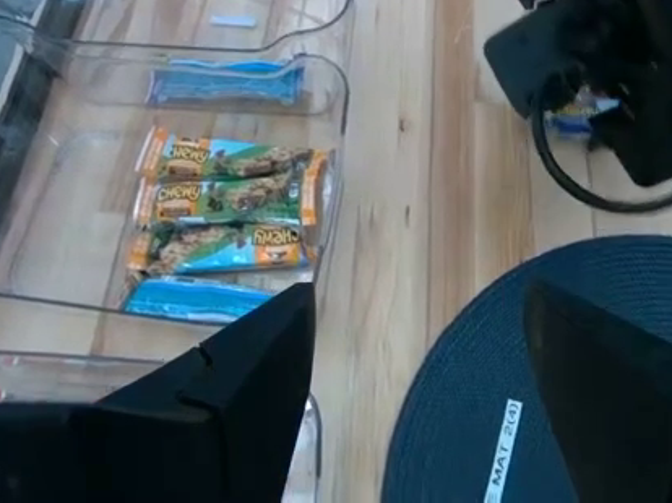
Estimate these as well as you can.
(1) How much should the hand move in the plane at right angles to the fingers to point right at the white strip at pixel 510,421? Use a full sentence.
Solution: For a straight-on approach to the white strip at pixel 510,421, shift the end effector 7.6 centimetres right and 18.4 centimetres down.
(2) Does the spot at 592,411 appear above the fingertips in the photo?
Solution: No.
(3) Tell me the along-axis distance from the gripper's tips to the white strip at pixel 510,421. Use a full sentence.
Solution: The remaining forward travel before the fingers are even with the white strip at pixel 510,421 is 17.6 centimetres.
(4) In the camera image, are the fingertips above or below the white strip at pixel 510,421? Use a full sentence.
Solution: The fingertips appear above the white strip at pixel 510,421 in the camera image.
